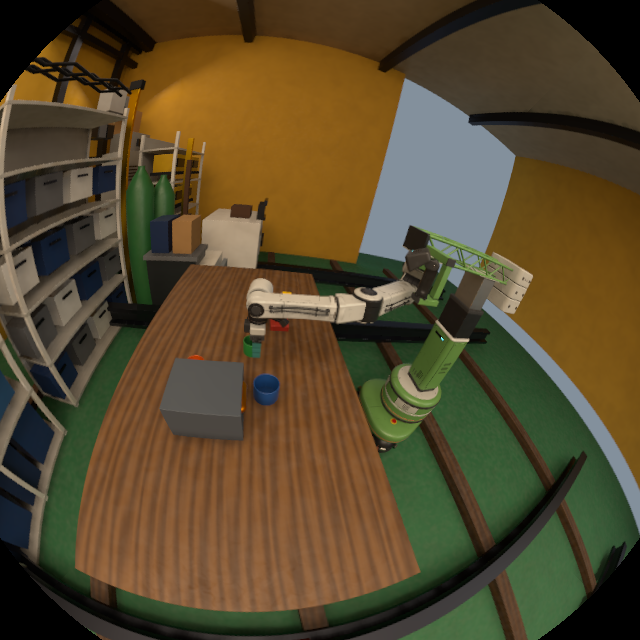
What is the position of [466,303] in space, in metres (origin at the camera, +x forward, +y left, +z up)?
(1.048, -0.763, 0.086)

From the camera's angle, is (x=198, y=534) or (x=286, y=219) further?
(x=286, y=219)

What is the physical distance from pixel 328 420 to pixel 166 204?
220.9 cm

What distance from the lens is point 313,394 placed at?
84.7 centimetres

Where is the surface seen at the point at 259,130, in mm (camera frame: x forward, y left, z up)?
(2978, 1036, 3247)

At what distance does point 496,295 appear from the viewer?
1.063 metres

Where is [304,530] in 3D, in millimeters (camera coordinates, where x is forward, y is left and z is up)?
(433, 40, -549)

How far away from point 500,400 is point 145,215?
158.25 inches

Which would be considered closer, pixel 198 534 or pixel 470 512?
pixel 198 534

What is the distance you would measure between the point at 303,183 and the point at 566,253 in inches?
238.02

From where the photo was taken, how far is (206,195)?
3.457 meters

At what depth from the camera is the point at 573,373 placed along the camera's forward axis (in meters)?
2.794

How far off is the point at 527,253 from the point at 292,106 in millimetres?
6267

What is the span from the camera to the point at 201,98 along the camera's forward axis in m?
2.333

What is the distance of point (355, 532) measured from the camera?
443 millimetres

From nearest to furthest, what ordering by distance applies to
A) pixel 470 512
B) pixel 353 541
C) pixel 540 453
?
1. pixel 353 541
2. pixel 470 512
3. pixel 540 453

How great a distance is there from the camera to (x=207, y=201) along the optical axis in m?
3.526

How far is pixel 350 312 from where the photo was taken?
2.171ft

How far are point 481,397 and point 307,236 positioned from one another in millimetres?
3938

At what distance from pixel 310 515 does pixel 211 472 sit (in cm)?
29.9

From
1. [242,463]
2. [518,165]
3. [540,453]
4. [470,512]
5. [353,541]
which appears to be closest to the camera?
[353,541]

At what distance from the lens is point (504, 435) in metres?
1.658

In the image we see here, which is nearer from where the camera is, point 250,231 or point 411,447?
point 411,447
